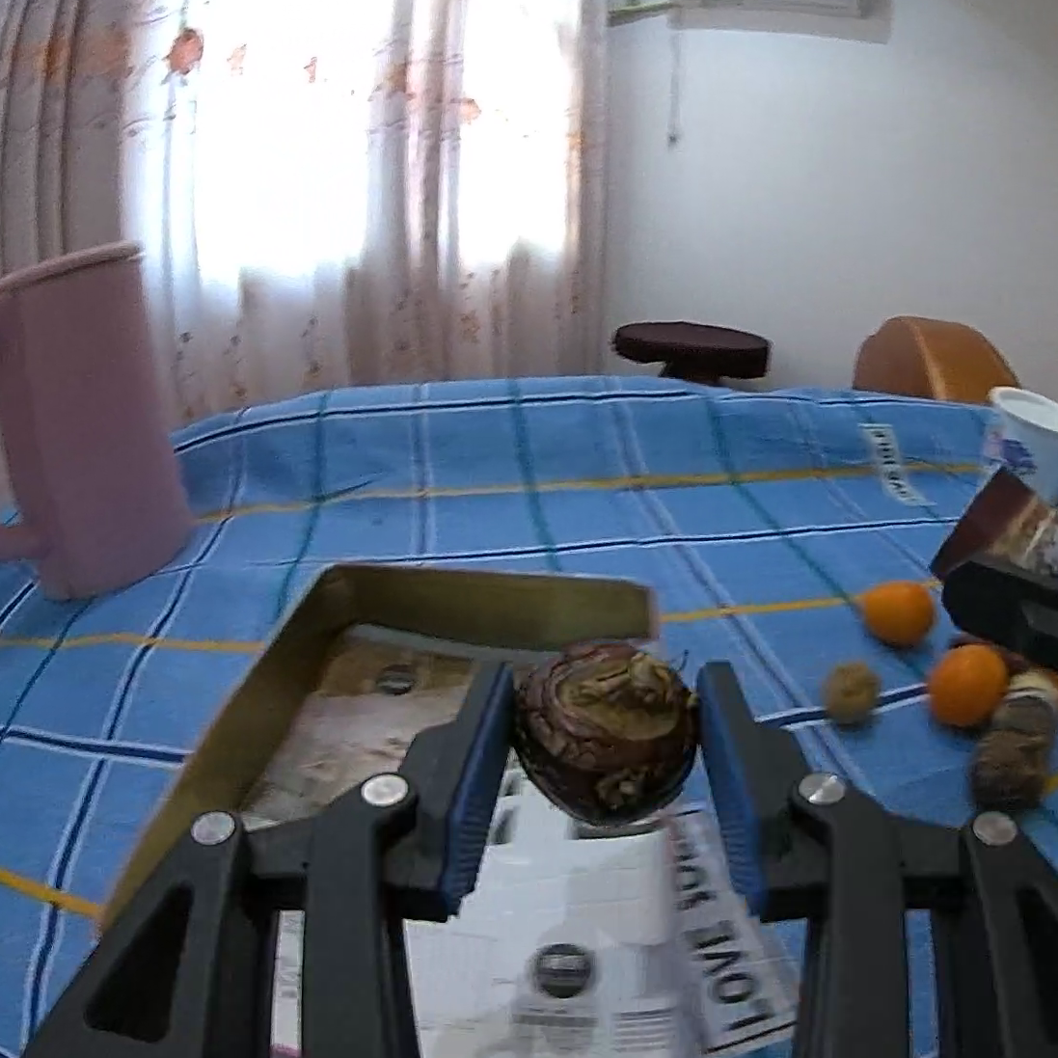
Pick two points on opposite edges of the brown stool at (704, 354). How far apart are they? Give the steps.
Physical size ≈ 58.5 cm
Edges: (612, 341), (768, 363)
Size in pixels = √((768 - 612)² + (363 - 341)²) = 158 px
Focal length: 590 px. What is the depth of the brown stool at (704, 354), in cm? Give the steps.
Distance = focal length · physical size / size in pixels = 590 · 58.5 / 158 = 218.4 cm
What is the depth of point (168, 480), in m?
0.324
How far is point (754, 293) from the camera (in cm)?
237.7
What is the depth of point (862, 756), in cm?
21.6
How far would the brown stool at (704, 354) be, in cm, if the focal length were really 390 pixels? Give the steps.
Distance = focal length · physical size / size in pixels = 390 · 58.5 / 158 = 144.4 cm
